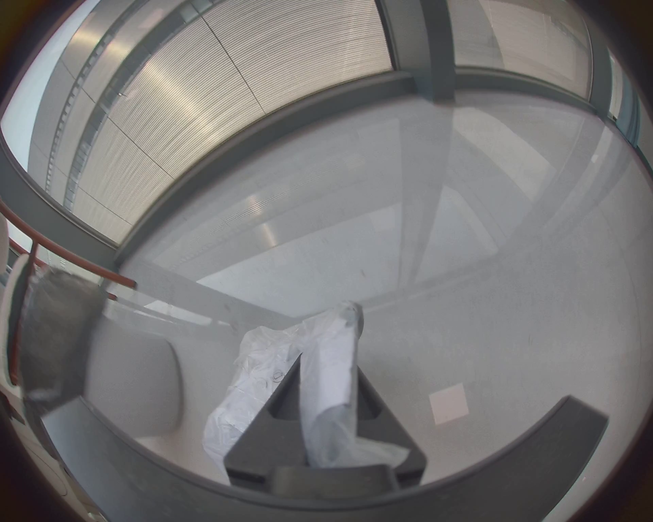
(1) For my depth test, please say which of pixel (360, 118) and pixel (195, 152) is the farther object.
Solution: pixel (195, 152)
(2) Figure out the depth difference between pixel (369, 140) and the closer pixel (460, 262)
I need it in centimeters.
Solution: about 12.5 centimeters
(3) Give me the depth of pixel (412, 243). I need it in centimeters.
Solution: about 17.5 centimeters
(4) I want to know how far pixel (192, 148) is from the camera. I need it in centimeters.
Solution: about 39.6 centimeters
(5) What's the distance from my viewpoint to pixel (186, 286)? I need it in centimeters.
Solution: about 28.0 centimeters
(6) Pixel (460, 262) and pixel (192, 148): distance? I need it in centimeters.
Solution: about 67.8 centimeters
